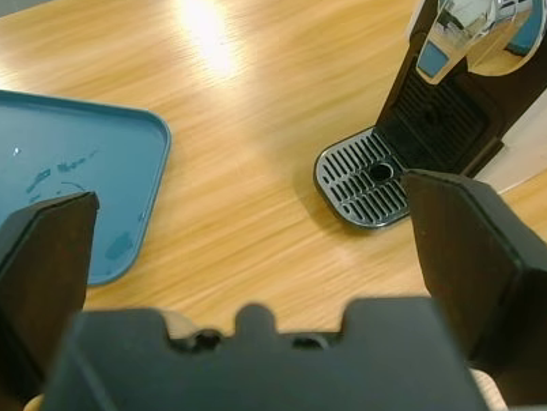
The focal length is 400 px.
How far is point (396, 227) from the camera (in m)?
0.340
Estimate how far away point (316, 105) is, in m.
0.393
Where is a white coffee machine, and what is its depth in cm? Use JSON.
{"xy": [539, 30], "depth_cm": 18.6}
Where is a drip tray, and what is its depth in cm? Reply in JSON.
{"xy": [358, 173], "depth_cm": 33.4}
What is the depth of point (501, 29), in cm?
19.3
